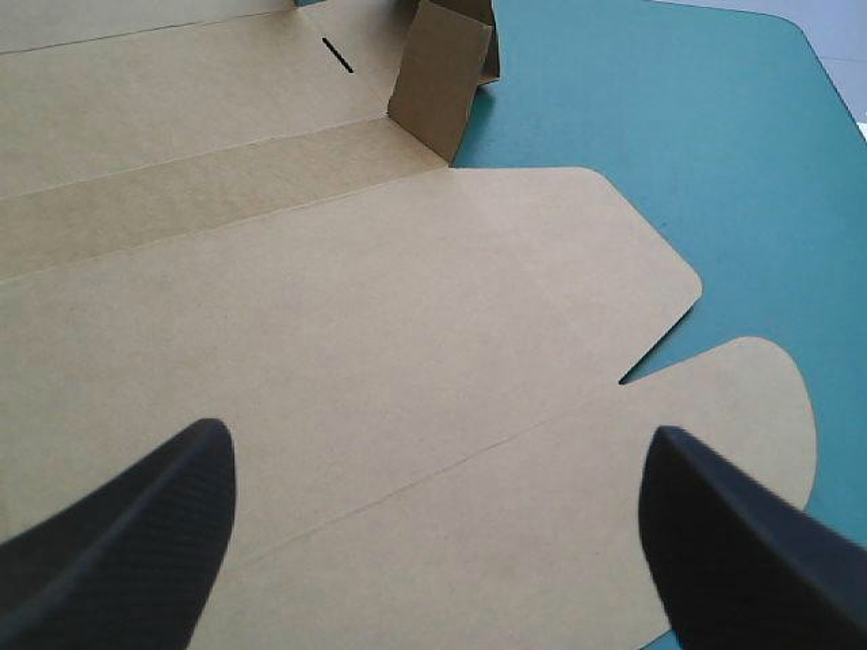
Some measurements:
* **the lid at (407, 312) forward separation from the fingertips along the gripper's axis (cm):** 24.4
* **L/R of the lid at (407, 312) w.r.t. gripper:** left
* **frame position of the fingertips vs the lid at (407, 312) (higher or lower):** lower
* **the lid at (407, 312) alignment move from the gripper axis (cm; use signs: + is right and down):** -1.6, 6.9
